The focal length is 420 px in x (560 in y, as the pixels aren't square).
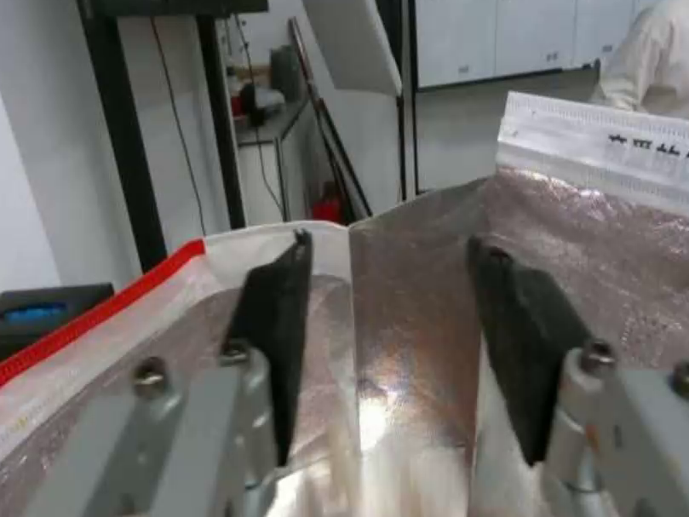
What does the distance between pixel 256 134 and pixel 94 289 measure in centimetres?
118.5

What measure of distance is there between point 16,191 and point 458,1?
8.027ft

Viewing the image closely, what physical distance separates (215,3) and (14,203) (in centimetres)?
54.7

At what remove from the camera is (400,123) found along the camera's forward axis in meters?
2.033

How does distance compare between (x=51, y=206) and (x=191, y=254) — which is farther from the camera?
(x=51, y=206)

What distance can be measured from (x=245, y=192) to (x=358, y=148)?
1.274 metres

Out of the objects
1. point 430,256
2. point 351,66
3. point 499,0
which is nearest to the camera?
point 430,256

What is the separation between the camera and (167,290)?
0.747 feet

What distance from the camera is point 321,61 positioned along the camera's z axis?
106.82 inches

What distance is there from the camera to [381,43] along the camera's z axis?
4.898 ft

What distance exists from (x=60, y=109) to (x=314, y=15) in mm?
1200

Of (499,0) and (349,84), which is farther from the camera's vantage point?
(499,0)

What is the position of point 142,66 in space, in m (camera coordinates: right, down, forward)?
(-0.487, -0.348, 1.015)

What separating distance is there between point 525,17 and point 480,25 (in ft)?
0.880

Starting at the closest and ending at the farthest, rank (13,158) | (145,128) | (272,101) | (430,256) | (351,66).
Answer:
(430,256), (13,158), (145,128), (351,66), (272,101)

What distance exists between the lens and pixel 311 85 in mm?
2656

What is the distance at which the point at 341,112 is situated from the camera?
2.808 metres

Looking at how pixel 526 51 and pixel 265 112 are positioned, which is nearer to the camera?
pixel 265 112

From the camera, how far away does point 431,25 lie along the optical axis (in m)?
2.542

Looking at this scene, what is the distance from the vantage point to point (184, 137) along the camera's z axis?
3.980ft

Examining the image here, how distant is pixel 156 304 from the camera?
0.736 feet

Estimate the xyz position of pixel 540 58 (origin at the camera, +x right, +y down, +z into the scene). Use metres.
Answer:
(1.219, -0.933, 2.549)

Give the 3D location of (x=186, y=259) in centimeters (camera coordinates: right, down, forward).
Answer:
(-8.9, 0.0, 23.6)
